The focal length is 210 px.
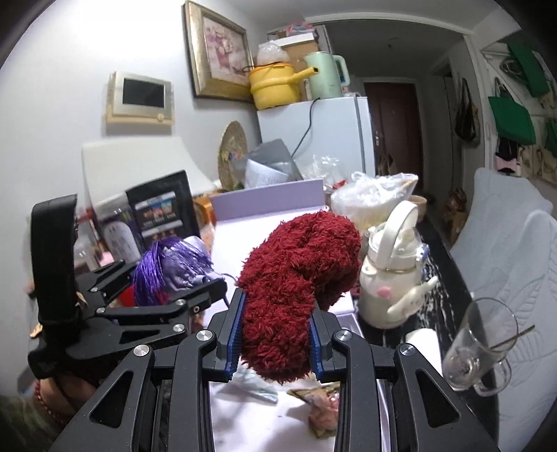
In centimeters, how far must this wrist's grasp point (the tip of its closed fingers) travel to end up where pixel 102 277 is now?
16.2

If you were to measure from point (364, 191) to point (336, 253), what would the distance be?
304 millimetres

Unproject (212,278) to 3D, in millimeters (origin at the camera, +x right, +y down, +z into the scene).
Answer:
(-51, 34, 169)

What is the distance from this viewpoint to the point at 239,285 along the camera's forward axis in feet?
0.374

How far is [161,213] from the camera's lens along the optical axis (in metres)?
0.357

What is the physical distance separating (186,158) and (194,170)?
53mm

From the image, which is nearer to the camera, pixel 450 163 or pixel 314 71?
pixel 314 71

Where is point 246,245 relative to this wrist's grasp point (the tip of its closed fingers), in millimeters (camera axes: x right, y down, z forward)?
(-50, -23, 248)

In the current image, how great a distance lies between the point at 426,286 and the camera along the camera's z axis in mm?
236

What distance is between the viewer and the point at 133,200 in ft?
1.100

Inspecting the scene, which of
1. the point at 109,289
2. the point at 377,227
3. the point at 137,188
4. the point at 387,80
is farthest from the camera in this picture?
the point at 387,80

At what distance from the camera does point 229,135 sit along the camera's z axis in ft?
1.892

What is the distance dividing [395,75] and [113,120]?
3.743 m

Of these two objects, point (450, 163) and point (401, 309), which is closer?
point (401, 309)

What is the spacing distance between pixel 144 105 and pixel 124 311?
57.5 centimetres

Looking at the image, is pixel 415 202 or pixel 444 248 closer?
pixel 444 248

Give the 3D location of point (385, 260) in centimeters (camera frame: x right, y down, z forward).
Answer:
(13.8, 2.9, 23.9)

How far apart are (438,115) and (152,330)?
11.435ft

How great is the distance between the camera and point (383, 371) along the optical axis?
61 millimetres

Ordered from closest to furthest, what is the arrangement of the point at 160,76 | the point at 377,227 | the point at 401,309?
the point at 401,309
the point at 377,227
the point at 160,76

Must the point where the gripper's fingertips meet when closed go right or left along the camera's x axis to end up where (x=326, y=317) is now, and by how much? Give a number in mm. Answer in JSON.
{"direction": "right", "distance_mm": 23}

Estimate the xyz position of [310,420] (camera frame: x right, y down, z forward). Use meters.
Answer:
(0.039, 0.197, 0.165)

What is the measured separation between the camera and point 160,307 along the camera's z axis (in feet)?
0.408

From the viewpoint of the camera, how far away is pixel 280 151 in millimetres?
507

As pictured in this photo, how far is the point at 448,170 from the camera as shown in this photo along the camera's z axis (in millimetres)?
2087

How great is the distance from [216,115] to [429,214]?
2.843m

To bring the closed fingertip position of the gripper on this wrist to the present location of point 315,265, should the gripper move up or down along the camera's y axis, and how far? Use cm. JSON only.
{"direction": "up", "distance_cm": 2.3}
